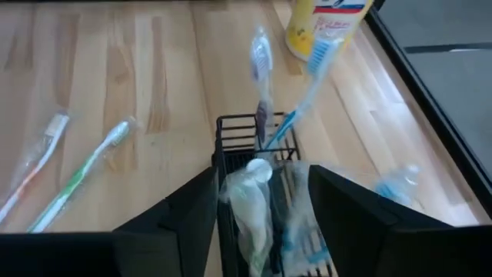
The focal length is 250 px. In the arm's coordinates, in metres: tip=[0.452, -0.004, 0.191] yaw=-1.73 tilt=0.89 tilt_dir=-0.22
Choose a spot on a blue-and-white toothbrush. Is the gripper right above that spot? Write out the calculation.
Blue-and-white toothbrush: pixel (325, 45)
Spot straight below the gripper: (240, 242)
Gap right in the image ≈ 0.048 m
Gap up in the image ≈ 0.106 m
Image right, in the arm's axes = (cos(yaw), sin(yaw)) = (cos(-1.73), sin(-1.73)) = (-0.159, -0.987)
Image up, in the arm's axes = (-sin(yaw), cos(yaw)) = (0.987, -0.159)
Move = gap right × image right + gap up × image up = 0.048 × (-0.159, -0.987) + 0.106 × (0.987, -0.159) = (0.097, -0.064) m
New position = tip + move = (0.452, -0.004) + (0.097, -0.064) = (0.549, -0.068) m
Distance to move = √(0.097² + (-0.064)²) = 0.116 m
Lined up (within 0.02 m)? 0.116 ≥ 0.02, so no
